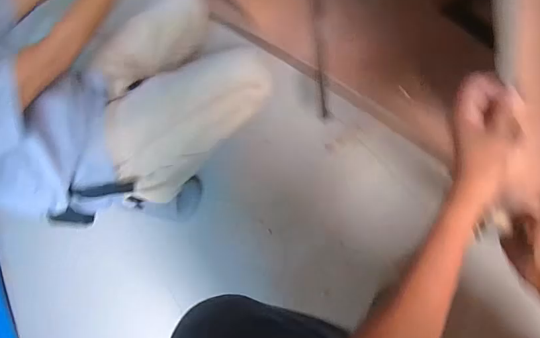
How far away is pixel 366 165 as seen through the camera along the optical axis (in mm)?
829

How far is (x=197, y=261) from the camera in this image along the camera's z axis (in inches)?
38.65

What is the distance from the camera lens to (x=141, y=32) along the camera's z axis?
892mm

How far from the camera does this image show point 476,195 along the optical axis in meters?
0.37

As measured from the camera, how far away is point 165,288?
1.05 meters

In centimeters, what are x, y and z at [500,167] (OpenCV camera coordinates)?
(23.4, -0.8, 37.2)

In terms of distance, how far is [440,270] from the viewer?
1.206ft

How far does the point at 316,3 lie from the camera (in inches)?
35.45

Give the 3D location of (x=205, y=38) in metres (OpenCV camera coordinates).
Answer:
(-0.186, -0.357, 1.070)

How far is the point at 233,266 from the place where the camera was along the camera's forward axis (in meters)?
0.92

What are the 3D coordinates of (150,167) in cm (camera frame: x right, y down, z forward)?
(-25.1, -0.9, 83.2)

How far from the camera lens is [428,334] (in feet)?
1.16
